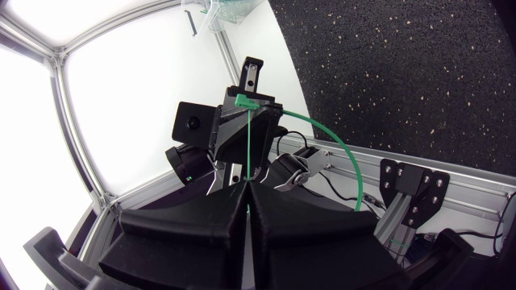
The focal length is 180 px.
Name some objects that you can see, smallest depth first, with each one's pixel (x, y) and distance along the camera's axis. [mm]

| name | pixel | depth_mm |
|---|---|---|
| clear plastic bag | [218, 18] | 462 |
| aluminum profile frame | [160, 186] | 666 |

